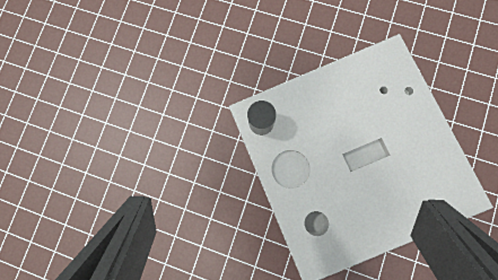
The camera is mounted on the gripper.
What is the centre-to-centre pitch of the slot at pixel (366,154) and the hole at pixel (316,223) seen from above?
52mm.
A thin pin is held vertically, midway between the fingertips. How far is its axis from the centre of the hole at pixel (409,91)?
109mm.
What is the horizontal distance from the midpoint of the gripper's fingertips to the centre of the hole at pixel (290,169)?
20mm.
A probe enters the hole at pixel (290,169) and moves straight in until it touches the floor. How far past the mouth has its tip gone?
4mm.
